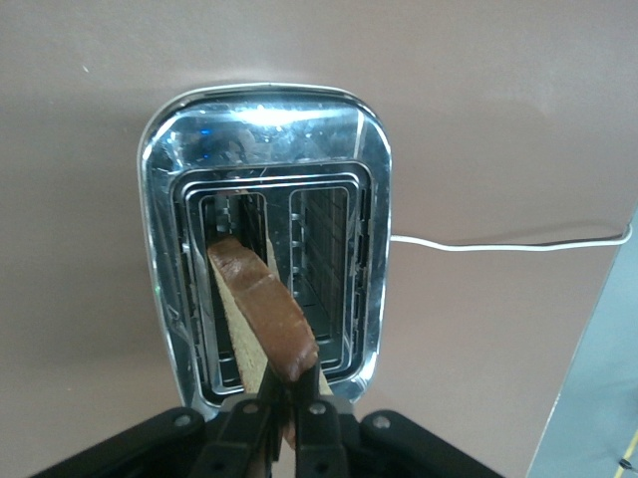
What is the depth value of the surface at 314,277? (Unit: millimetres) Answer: 358 millimetres.
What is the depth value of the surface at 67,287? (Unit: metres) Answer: 0.392 metres.
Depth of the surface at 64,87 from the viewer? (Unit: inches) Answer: 13.0 inches.
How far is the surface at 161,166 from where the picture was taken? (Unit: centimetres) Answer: 20.7 centimetres.
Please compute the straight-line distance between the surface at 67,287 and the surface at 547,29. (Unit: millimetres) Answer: 600 millimetres.
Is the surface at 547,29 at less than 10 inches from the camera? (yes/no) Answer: No.
